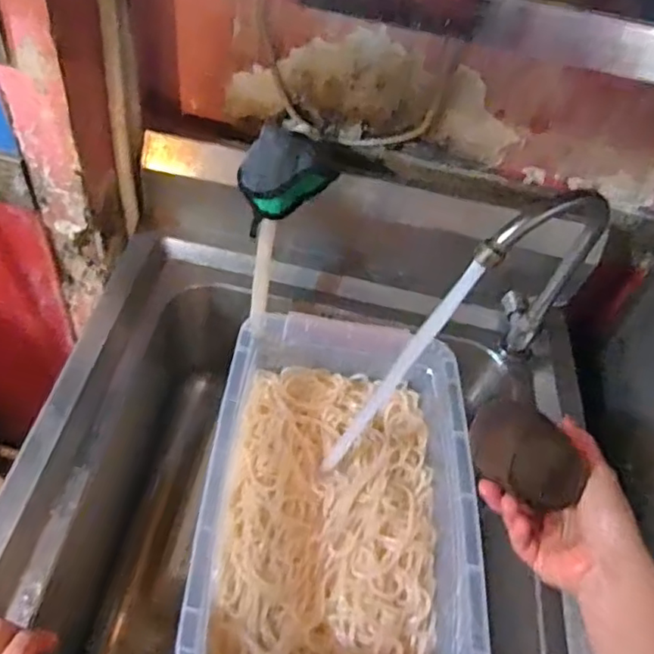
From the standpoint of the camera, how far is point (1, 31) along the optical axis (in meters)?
0.49

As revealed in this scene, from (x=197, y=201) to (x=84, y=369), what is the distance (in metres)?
0.25

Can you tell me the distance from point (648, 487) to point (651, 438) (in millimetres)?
49

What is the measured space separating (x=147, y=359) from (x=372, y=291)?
0.30 meters

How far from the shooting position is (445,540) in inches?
25.92

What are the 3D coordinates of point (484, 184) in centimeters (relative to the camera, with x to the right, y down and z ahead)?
(19.6, -18.6, 72.2)

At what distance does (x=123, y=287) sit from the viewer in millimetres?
705

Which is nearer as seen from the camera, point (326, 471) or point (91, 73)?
point (91, 73)

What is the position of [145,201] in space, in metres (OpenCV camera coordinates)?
(-0.241, -0.168, 0.730)

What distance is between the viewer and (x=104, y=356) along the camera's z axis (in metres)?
0.66

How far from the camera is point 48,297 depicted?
2.776ft

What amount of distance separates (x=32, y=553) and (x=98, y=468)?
0.317ft

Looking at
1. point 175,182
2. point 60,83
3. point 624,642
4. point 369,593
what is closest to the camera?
point 624,642

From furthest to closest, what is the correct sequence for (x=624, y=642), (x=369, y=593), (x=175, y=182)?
1. (x=175, y=182)
2. (x=369, y=593)
3. (x=624, y=642)

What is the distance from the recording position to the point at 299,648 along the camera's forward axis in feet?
2.04

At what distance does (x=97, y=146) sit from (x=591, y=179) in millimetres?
599

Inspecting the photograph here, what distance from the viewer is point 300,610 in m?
0.63

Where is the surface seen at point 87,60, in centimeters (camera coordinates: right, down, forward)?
(-25.3, -28.1, 55.1)

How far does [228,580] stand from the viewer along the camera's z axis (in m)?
0.64

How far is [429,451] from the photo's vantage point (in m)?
0.73

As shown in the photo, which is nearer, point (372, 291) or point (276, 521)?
point (276, 521)

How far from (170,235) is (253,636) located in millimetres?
453

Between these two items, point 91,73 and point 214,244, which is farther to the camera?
point 214,244
